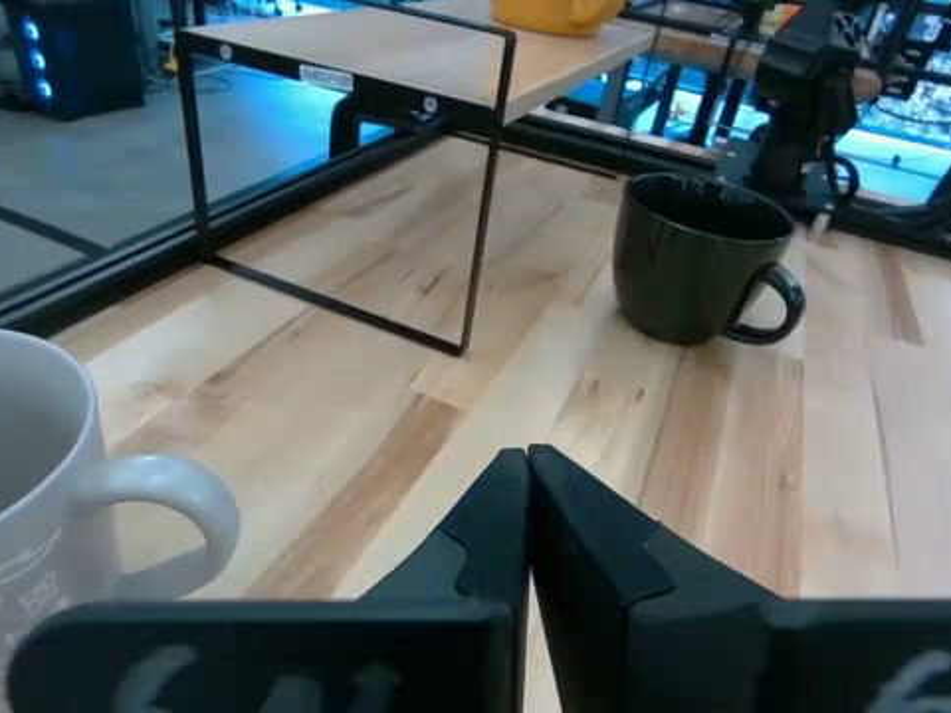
Query: Relative to the camera, what is the 3D location of the black mug? Give three values in inches along the axes x right, y up, z forward.
Result: [5.4, 2.5, 15.1]
